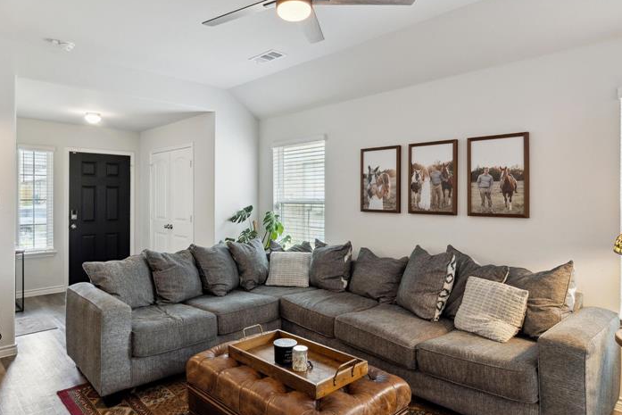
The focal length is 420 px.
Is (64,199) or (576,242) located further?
(64,199)

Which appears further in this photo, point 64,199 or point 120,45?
point 64,199

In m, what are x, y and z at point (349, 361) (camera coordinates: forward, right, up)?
(2.21, 0.20, -0.82)

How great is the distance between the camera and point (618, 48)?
286cm

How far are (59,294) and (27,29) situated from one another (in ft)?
11.9

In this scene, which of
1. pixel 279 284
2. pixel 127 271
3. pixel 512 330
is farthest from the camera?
pixel 279 284

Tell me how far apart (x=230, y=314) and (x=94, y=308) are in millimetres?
1001

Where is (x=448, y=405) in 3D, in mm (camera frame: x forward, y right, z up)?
(2570, 828, -1210)

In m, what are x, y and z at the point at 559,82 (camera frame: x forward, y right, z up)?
(3.10, 1.72, 0.87)

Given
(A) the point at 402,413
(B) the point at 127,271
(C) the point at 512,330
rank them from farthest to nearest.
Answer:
(B) the point at 127,271
(C) the point at 512,330
(A) the point at 402,413

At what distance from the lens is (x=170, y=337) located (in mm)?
2854

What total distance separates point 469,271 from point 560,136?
3.72 ft

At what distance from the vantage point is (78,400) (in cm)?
268

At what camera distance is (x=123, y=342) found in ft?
8.67

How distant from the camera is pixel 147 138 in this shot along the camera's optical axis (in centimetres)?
629

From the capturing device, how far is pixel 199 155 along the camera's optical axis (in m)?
5.24

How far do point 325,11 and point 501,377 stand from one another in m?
2.61

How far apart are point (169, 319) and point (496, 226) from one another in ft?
8.54

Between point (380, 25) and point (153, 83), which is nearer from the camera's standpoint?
point (380, 25)

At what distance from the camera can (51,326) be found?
4.16 metres

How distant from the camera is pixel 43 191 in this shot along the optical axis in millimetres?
5513

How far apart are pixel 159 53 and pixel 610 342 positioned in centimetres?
408

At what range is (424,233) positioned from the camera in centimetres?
383
